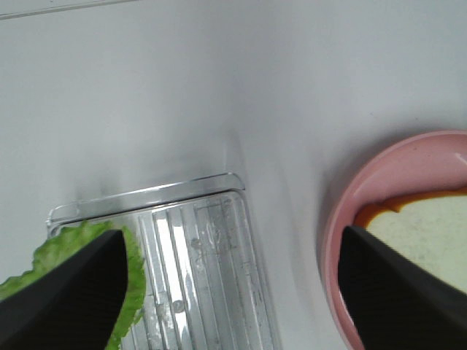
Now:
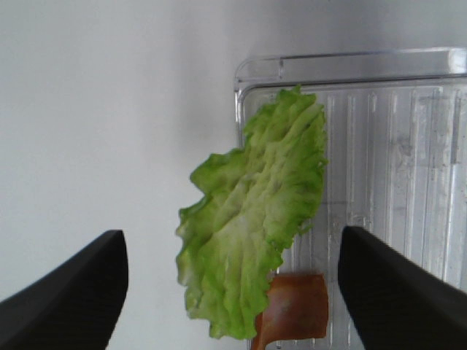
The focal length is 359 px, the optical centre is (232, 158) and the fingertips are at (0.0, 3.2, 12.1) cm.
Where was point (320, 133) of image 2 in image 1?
[130, 244]
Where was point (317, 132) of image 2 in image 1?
[127, 243]
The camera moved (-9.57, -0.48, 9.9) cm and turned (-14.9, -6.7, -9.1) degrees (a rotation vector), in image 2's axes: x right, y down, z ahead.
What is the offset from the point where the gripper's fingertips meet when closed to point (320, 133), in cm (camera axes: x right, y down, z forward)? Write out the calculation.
Match in image 1: (130, 244)
Lens distortion: small
With the camera's turn undone = (130, 244) rotated by (14.9, 6.7, 9.1) degrees = (171, 135)
Disparity in x = 171 - 320 = -149 px
Pixels from centre = 171 - 232 = -61 px
Depth = (focal length * move right - pixels from centre * move ahead) / disparity = (359 * (-9.57) - (-61) * 9.9) / (-149) = (-3435.63 - (-603.9)) / (-149) = -2831.73 / (-149) = 19.0 cm
Right of the camera = (x - centre x) * depth / focal length = (320 - 232) * 19.0 / 359 = 4.7 cm
Down from the camera = (y - centre y) * depth / focal length = (133 - 158) * 19.0 / 359 = -1.3 cm
Offset = (right, down, depth) - fingertips = (4.7, -1.3, 19.0) - (0.0, 3.2, 12.1) = (4.7, -4.5, 6.9) cm
Would closing now pinch that exact spot? no
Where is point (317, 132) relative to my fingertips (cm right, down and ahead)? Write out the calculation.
Match in image 1: (127, 243)
Lens distortion: small
With the camera's turn undone = (127, 243) rotated by (14.9, 6.7, 9.1) degrees = (169, 134)
Disparity in x = 169 - 317 = -148 px
Pixels from centre = 169 - 232 = -63 px
Depth = (focal length * move right - pixels from centre * move ahead) / disparity = (359 * (-9.57) - (-63) * 9.9) / (-148) = (-3435.63 - (-623.7)) / (-148) = -2811.93 / (-148) = 19.0 cm
Right of the camera = (x - centre x) * depth / focal length = (317 - 232) * 19.0 / 359 = 4.5 cm
Down from the camera = (y - centre y) * depth / focal length = (132 - 158) * 19.0 / 359 = -1.4 cm
Offset = (right, down, depth) - fingertips = (4.5, -1.4, 19.0) - (0.0, 3.2, 12.1) = (4.5, -4.6, 6.9) cm
Would closing now pinch that exact spot? no
